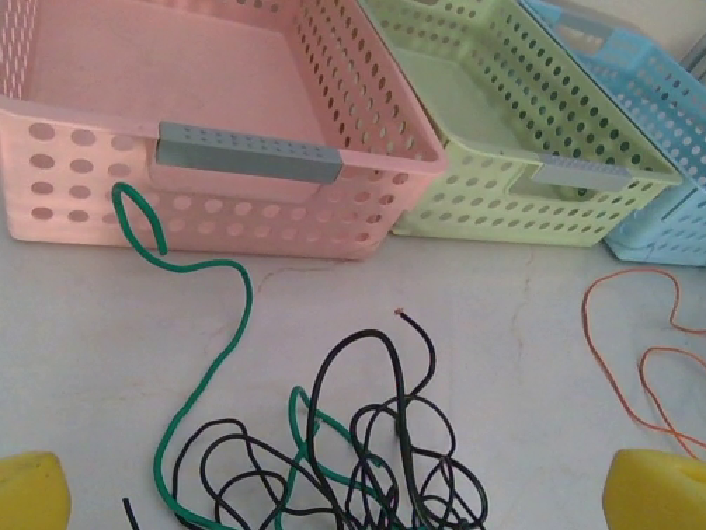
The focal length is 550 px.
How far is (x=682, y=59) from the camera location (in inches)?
31.20

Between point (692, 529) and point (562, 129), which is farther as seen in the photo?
point (562, 129)

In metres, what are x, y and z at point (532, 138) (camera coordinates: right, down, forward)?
(0.161, -0.114, 0.506)

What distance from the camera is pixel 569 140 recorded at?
0.476 metres

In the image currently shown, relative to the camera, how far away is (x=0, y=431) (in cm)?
19.4

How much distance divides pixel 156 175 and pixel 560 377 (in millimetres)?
252

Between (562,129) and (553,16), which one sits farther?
(553,16)

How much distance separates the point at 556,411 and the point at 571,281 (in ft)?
0.409

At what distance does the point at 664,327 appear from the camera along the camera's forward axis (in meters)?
0.411

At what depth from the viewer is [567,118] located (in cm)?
47.6

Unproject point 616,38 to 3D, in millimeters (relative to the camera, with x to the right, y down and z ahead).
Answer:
(289, -249, 620)

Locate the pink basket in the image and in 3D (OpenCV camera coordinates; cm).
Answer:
[59, 177], at (-12.1, -3.6, 22.1)

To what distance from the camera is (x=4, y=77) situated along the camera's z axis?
228 mm

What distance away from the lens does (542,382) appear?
32.3cm

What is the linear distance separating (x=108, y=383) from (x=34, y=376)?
0.093 ft

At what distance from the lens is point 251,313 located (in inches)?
10.82

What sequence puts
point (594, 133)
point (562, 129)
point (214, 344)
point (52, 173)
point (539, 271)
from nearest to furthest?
point (52, 173) → point (214, 344) → point (539, 271) → point (594, 133) → point (562, 129)

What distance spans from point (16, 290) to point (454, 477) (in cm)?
20.6
